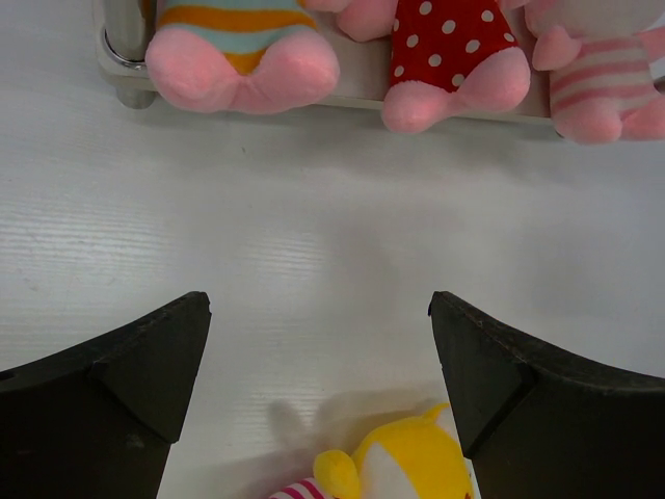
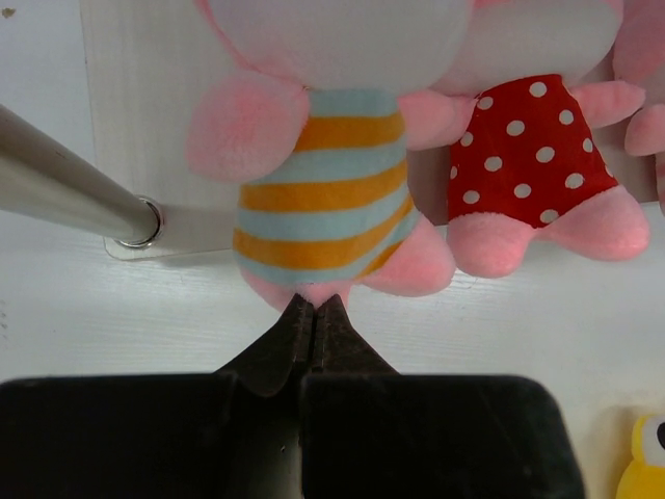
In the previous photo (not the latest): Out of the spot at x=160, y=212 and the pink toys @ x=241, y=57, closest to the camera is the pink toys @ x=241, y=57.
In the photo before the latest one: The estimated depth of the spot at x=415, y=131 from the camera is 26.7 cm.
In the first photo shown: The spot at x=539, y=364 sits 8.0 cm from the camera.
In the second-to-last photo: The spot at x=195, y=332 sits 13.7 cm from the camera.
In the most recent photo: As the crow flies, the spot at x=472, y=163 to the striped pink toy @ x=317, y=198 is 11.0 cm.
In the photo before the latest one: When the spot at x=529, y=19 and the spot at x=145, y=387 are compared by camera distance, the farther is the spot at x=529, y=19.
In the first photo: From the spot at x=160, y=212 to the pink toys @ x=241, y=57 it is 14.3 cm.
